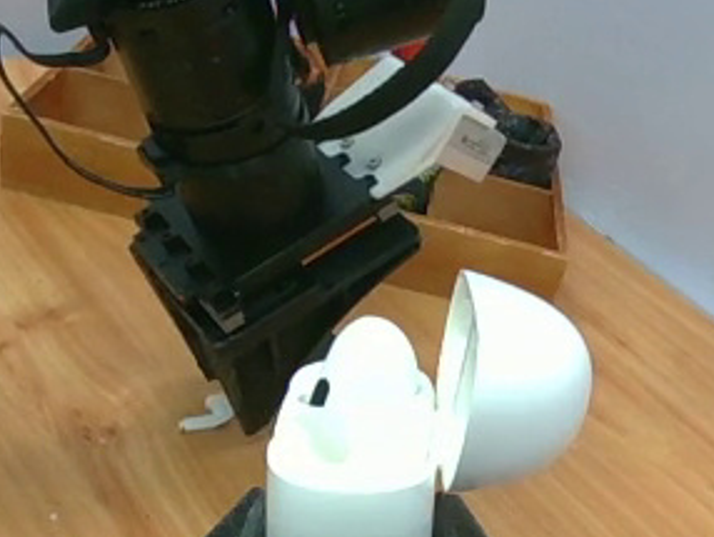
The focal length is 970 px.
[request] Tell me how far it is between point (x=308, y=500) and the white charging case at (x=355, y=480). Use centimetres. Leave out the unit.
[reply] 0.6
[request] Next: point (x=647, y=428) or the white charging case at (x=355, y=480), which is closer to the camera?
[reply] white charging case at (x=355, y=480)
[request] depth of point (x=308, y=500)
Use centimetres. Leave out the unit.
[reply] 10.7
